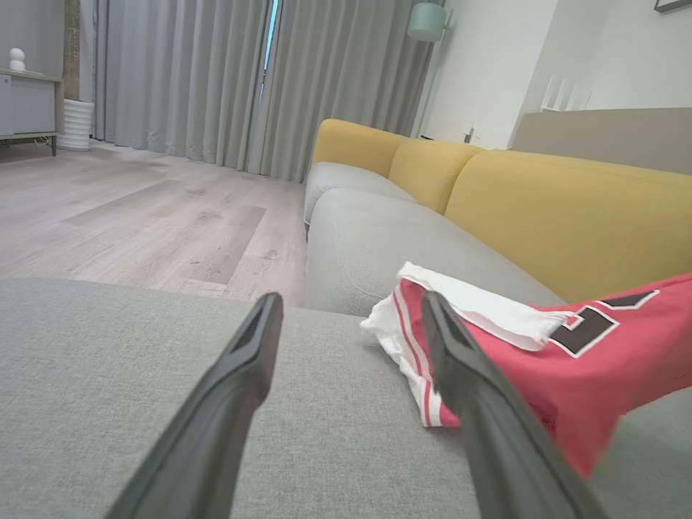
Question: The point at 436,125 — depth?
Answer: It's roughly 2909 millimetres from the lens.

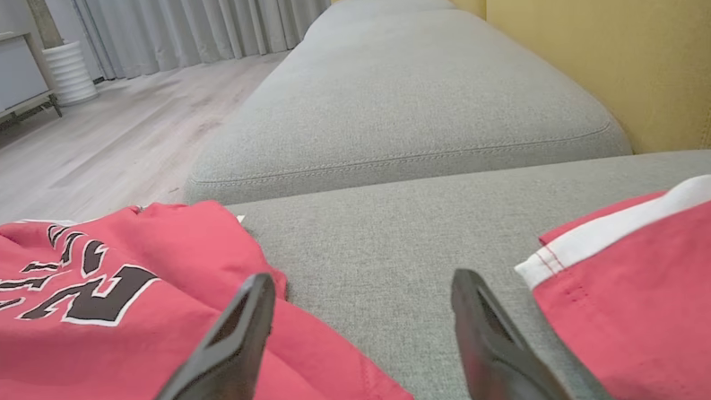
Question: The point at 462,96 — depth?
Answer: It's roughly 579 millimetres from the lens.

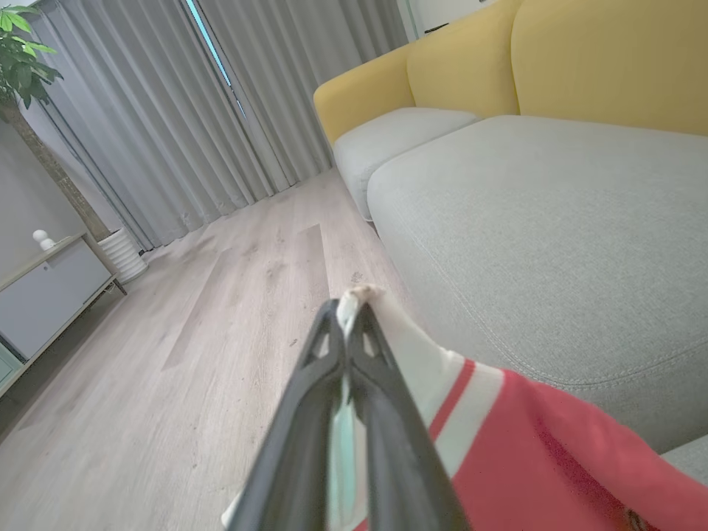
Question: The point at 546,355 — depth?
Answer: It's roughly 387 millimetres from the lens.

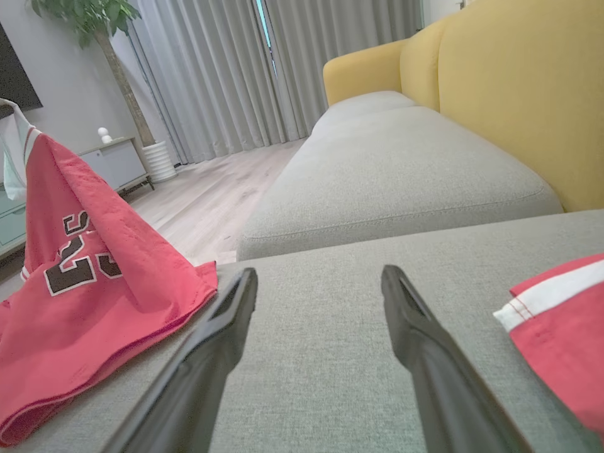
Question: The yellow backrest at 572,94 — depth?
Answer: It's roughly 449 millimetres from the lens.

